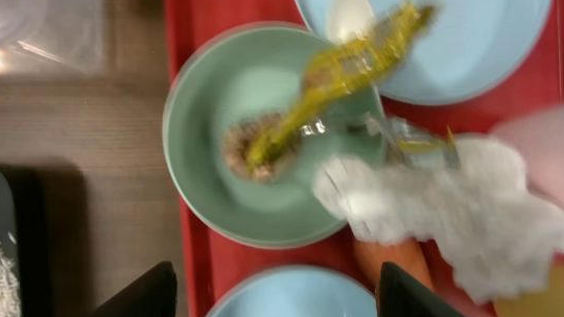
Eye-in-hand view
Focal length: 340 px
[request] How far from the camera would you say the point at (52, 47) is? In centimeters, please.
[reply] 21.2
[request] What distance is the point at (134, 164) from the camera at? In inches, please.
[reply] 8.7
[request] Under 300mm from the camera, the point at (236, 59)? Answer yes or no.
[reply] yes
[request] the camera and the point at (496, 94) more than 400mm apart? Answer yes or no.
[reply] no
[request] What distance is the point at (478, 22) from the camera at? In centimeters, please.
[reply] 24.4
